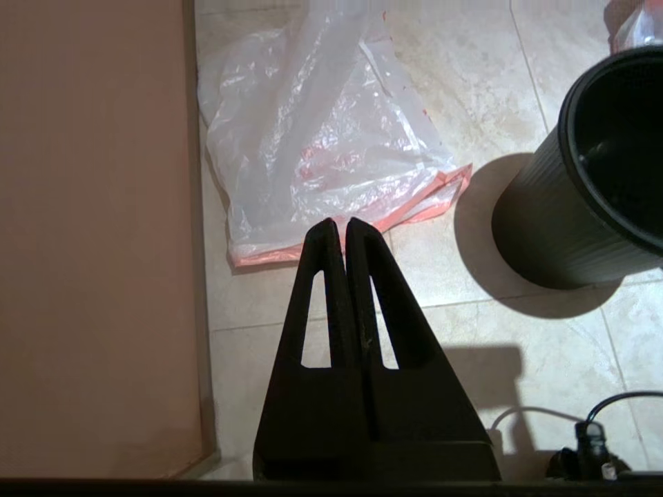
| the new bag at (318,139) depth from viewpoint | 28.8 in |
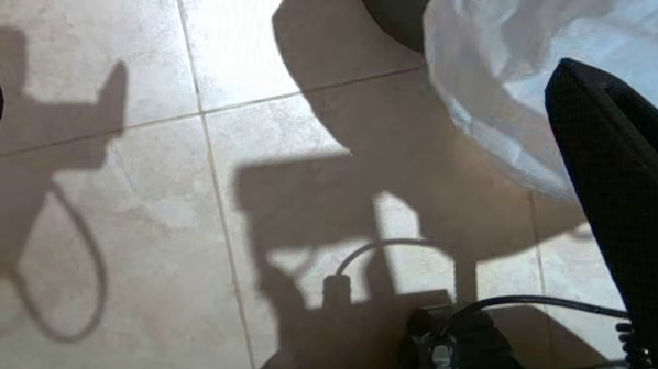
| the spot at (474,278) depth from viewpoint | 30.5 in |
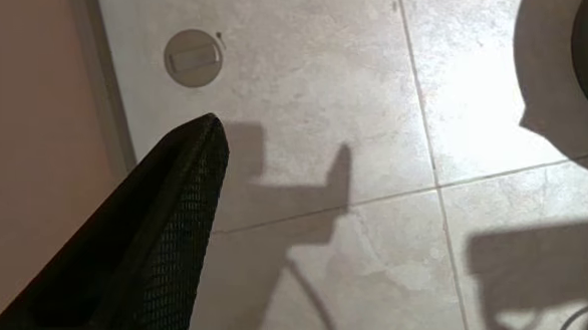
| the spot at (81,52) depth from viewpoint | 25.6 in |
